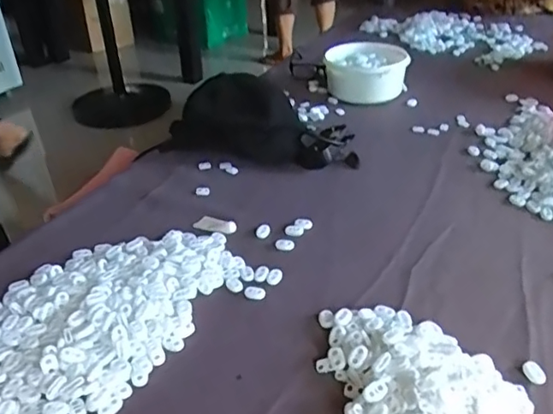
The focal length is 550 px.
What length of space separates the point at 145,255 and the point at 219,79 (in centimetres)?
34.4

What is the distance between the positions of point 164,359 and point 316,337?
15.0cm

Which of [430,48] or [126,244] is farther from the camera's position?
[430,48]

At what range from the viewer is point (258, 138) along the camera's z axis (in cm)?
87.7

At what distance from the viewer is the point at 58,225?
0.783 m

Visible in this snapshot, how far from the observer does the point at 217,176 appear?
0.860 meters

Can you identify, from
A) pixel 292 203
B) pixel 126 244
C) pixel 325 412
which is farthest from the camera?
pixel 292 203

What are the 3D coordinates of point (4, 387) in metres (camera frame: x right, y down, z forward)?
(-0.250, 0.166, 0.503)

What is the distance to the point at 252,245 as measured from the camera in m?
0.697

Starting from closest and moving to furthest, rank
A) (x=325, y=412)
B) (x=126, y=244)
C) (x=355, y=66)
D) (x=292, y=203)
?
(x=325, y=412) → (x=126, y=244) → (x=292, y=203) → (x=355, y=66)

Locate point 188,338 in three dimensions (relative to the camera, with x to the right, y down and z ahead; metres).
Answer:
(-0.089, 0.133, 0.555)

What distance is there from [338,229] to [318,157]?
18.1 centimetres

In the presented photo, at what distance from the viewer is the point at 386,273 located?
63.2 centimetres

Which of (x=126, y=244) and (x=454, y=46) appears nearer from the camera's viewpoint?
(x=126, y=244)

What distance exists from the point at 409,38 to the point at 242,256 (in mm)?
1022

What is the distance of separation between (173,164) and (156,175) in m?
0.047

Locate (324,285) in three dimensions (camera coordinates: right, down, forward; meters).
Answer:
(0.053, 0.087, 0.608)

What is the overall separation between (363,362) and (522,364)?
0.485 feet

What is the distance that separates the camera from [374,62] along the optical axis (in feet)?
3.619

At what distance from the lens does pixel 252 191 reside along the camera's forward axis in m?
0.811

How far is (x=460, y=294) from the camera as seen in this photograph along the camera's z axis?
0.592m

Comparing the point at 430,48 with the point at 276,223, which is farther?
the point at 430,48

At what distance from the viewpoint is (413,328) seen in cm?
53.6
